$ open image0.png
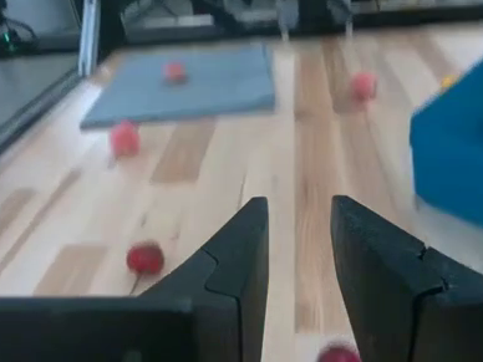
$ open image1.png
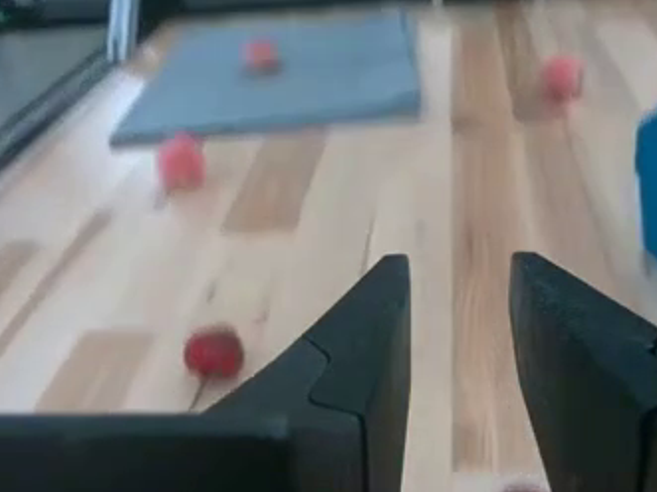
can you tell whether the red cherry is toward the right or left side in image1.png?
Left.
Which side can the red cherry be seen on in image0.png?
Left.
